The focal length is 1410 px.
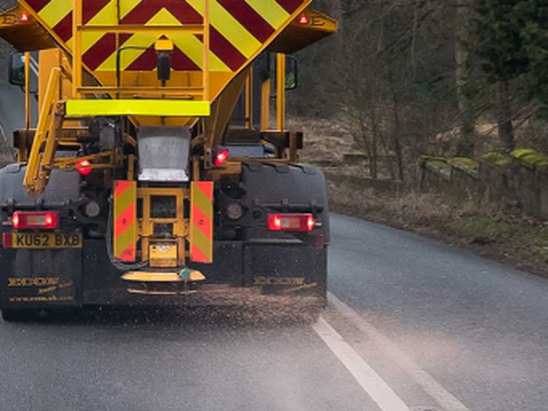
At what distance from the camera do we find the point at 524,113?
3151 cm

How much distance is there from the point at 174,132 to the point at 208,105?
0.35 metres

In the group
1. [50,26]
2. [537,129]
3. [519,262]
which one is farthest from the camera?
[537,129]

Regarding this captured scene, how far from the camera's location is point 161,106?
1154 cm

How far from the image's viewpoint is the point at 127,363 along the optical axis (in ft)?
32.8

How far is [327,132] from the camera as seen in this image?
49.2 meters

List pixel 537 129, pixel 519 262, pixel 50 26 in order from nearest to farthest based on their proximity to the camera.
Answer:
1. pixel 50 26
2. pixel 519 262
3. pixel 537 129

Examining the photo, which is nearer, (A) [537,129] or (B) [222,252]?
(B) [222,252]

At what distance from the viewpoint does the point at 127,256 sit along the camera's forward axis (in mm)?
11603

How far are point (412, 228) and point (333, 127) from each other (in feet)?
64.1

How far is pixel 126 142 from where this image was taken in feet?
39.2

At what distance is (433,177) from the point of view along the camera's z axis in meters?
34.1

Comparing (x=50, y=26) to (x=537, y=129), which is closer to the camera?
(x=50, y=26)

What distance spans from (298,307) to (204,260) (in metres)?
1.53

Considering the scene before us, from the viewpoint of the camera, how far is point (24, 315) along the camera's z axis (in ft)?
41.5

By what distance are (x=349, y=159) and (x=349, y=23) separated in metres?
4.68

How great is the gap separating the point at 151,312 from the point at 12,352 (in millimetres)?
2594

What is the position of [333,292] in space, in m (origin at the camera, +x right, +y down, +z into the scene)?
(0.61, 0.89, 14.47)

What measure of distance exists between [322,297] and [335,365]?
2405 mm

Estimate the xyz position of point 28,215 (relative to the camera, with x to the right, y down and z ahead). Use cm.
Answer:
(-199, 8, 1184)

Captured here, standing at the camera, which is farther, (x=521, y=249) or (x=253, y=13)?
(x=521, y=249)

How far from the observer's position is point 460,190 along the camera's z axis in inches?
1228

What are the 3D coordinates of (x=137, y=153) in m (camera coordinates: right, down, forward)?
(-1.10, -0.43, 11.67)
